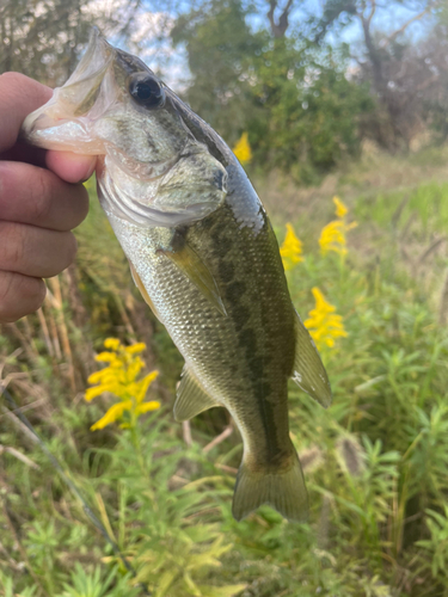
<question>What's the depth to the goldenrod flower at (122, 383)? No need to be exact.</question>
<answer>0.45 metres</answer>
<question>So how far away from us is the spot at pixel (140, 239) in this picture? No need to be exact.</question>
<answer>0.30 metres</answer>
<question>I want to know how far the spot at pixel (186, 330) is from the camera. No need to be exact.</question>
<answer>0.33 metres</answer>
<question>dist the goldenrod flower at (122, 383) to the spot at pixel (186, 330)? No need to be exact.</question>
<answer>0.16 metres</answer>
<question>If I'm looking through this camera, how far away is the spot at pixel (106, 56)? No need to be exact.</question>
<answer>0.29 metres</answer>
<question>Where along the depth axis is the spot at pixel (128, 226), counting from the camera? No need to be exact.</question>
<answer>0.30 metres</answer>
